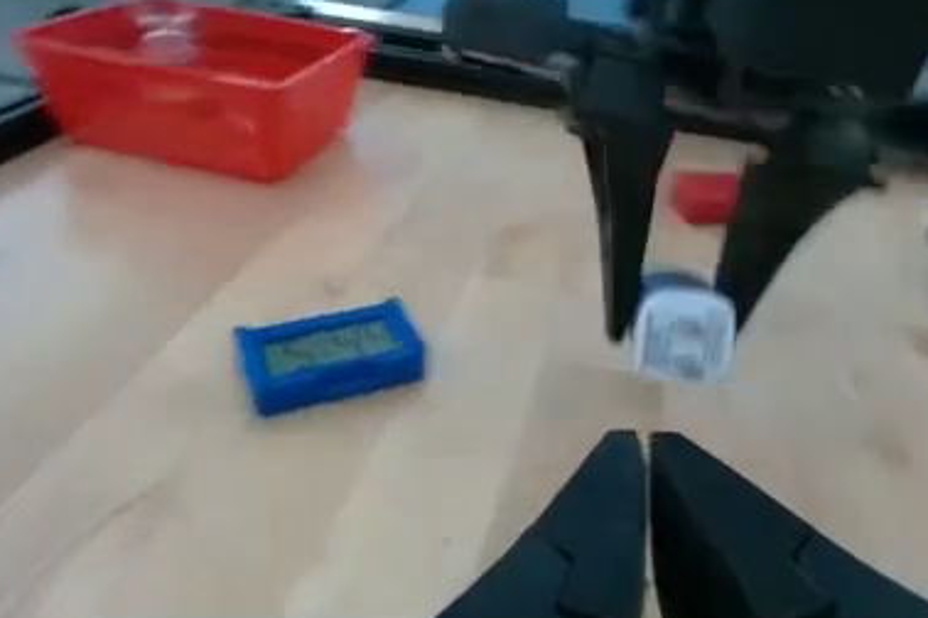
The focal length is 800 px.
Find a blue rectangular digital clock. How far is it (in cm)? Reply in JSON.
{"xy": [322, 359], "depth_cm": 28.3}
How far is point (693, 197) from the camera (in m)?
0.434
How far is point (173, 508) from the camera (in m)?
0.236
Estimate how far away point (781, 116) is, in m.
0.247
